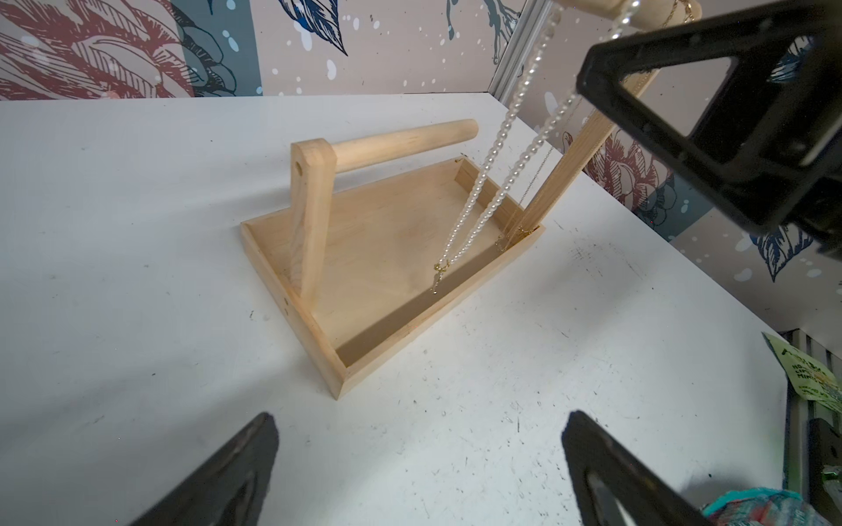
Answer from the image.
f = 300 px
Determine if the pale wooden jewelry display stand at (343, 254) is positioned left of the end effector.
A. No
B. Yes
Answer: B
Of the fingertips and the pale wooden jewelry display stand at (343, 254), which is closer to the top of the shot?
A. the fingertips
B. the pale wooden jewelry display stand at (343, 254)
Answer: B
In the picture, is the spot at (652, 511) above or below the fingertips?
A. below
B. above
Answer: A
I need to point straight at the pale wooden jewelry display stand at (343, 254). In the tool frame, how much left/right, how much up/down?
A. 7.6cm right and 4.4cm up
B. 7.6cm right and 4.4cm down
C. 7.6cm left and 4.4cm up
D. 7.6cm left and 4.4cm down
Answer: D
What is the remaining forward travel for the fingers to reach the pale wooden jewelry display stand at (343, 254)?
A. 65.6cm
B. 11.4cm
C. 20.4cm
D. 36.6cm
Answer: C
